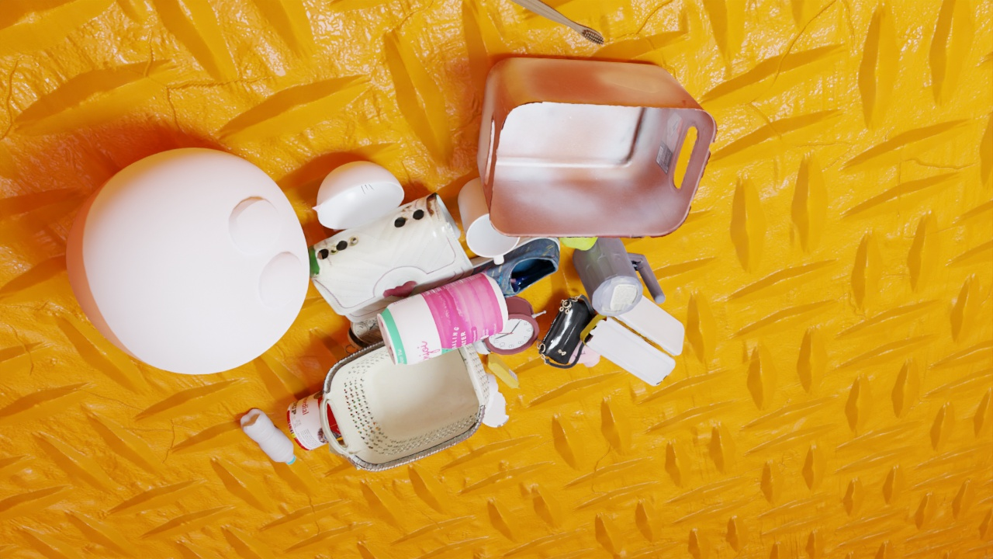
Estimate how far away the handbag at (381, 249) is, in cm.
97.8
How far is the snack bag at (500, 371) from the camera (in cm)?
123.8
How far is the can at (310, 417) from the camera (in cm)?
119.0
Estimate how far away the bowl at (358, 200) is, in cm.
92.8
